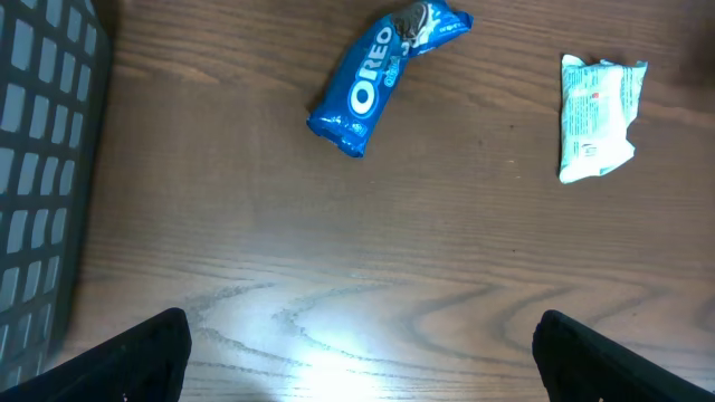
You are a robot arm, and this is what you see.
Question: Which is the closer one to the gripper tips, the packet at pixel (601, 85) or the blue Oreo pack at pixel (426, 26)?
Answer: The blue Oreo pack.

